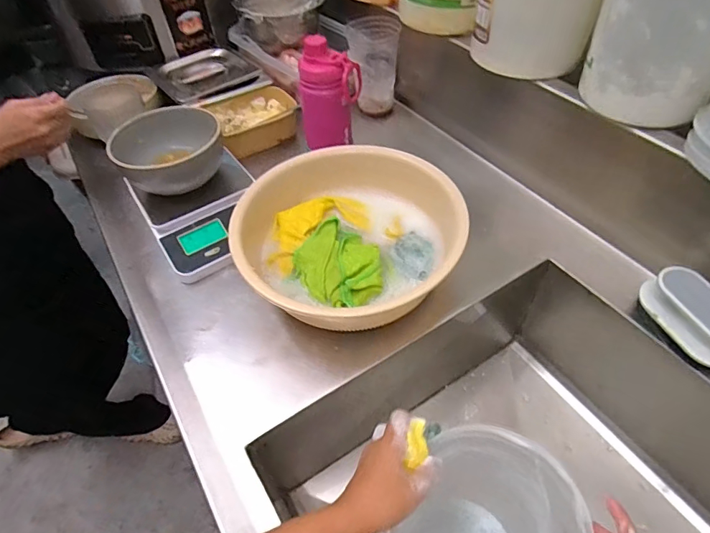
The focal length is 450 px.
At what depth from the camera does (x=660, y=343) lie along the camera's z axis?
1.677 feet

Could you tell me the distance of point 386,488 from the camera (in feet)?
1.186

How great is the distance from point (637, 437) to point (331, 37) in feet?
3.058

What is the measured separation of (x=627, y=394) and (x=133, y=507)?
130.3cm

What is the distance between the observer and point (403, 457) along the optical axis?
394 millimetres

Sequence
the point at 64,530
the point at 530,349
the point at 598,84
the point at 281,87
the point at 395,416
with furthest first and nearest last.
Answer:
1. the point at 64,530
2. the point at 281,87
3. the point at 530,349
4. the point at 598,84
5. the point at 395,416

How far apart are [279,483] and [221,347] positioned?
204mm

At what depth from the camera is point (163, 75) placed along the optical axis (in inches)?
34.67

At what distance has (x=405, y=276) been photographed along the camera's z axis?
53.5cm

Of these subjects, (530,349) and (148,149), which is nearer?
(148,149)

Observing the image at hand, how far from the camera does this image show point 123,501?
1276mm

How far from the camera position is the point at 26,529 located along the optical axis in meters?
1.222

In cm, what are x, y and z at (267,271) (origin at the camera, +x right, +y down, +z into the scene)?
(-10.7, 0.7, 54.9)

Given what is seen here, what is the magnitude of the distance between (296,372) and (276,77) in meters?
0.588

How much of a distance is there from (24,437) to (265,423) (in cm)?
131.7

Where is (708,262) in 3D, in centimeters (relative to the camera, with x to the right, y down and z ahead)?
(42.7, -0.5, 54.1)

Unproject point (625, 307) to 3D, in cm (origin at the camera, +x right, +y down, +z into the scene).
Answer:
(33.0, 5.0, 54.7)

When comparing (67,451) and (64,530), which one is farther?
(67,451)

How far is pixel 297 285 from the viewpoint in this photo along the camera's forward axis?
53.8 cm

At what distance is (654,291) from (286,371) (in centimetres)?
42.1

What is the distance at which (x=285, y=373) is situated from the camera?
1.634 ft

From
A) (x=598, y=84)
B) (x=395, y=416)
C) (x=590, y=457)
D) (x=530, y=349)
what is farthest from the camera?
(x=530, y=349)

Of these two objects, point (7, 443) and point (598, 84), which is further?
point (7, 443)
